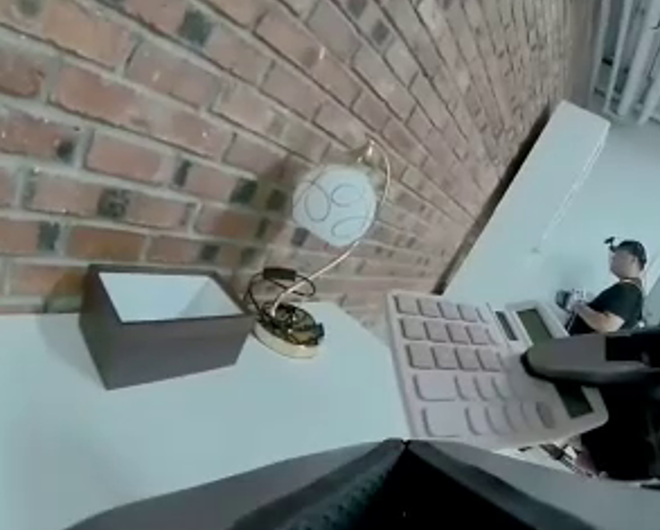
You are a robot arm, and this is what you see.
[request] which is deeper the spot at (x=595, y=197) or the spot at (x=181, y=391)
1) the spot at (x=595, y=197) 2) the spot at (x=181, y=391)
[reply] 1
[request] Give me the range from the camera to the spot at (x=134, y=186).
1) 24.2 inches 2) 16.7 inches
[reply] 2
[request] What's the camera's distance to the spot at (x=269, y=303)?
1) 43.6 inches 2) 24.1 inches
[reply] 2
